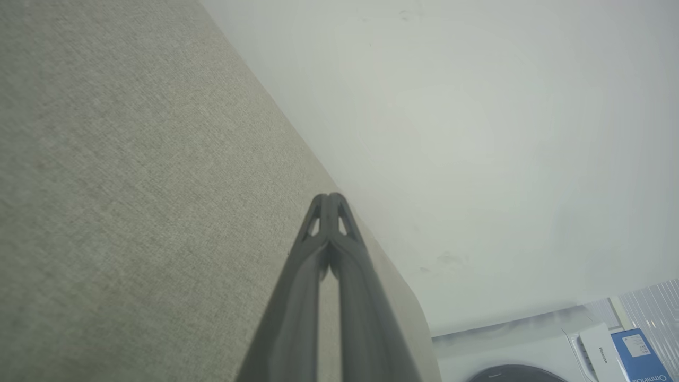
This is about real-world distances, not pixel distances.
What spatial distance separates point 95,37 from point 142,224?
142mm

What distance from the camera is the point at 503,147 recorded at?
640 millimetres

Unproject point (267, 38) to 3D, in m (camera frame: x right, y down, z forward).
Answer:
(-0.146, -0.291, 0.522)

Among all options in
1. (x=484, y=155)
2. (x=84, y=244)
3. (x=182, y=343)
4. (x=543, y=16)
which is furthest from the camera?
(x=484, y=155)

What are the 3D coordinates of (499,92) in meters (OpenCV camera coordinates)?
(0.355, -0.200, 0.567)

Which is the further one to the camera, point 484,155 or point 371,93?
point 484,155

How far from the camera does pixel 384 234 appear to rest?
2.681 feet

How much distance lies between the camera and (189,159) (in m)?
0.20

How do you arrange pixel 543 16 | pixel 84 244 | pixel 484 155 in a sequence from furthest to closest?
pixel 484 155, pixel 543 16, pixel 84 244

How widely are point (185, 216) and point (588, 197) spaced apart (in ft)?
3.19

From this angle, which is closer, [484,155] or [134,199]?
[134,199]

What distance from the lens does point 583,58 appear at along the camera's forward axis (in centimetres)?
51.9

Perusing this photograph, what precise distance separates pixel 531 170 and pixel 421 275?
488 mm

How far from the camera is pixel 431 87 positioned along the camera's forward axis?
567mm

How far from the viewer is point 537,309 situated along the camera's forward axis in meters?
1.00

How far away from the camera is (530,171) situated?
0.67 metres

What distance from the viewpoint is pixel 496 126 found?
610 millimetres

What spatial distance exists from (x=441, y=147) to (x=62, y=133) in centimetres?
65.5

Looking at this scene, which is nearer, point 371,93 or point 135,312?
point 135,312

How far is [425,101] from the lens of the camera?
0.58 m

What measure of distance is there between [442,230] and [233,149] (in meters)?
0.71

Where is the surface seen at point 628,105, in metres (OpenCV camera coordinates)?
(0.675, -0.179, 0.567)
